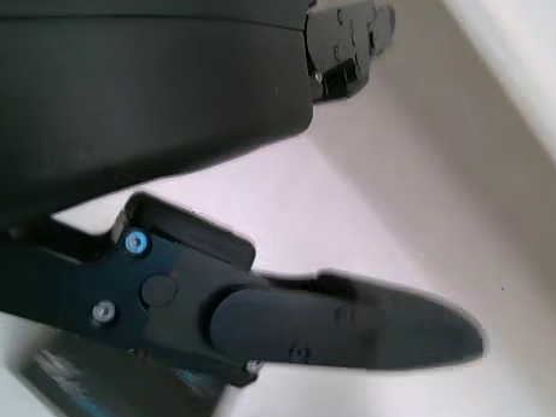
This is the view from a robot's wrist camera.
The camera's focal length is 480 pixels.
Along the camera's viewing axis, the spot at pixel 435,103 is 17 in out.
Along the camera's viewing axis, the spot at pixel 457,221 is 18 in out.
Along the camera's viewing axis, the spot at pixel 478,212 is 18 in out.
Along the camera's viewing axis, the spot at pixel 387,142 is 17 in out.
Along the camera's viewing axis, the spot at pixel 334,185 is 17 in out.
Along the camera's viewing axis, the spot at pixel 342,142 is 17 in out.
